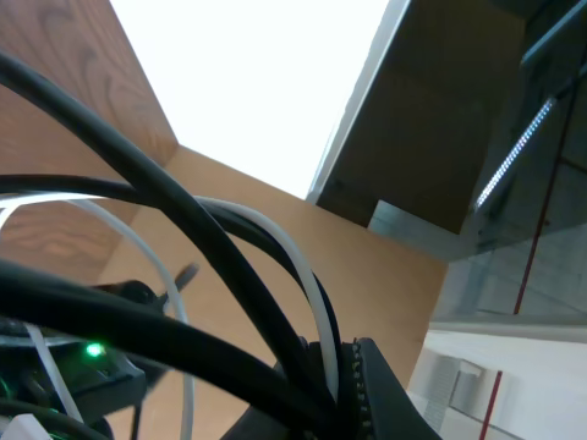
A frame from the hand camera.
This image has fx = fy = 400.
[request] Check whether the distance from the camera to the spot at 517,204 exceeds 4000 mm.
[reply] Nope
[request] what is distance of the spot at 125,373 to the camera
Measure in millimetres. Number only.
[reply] 243
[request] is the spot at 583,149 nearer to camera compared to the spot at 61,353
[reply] Nope
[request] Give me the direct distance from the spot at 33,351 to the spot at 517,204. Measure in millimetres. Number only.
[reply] 3136
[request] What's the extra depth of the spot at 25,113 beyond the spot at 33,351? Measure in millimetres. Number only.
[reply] 300
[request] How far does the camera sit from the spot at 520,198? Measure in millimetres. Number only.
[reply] 2740
